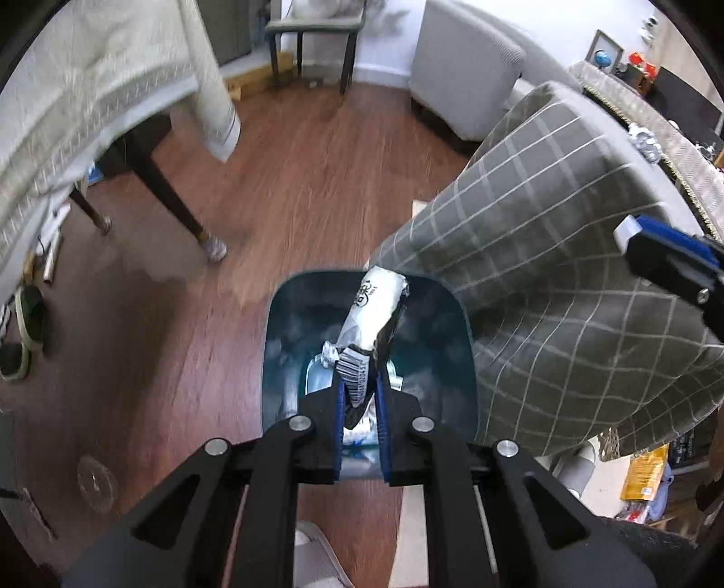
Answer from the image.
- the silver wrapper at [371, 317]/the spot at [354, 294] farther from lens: The spot at [354, 294]
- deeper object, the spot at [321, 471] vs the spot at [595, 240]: The spot at [595, 240]
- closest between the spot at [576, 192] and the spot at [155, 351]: The spot at [576, 192]
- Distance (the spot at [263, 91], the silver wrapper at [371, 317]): 1599 millimeters
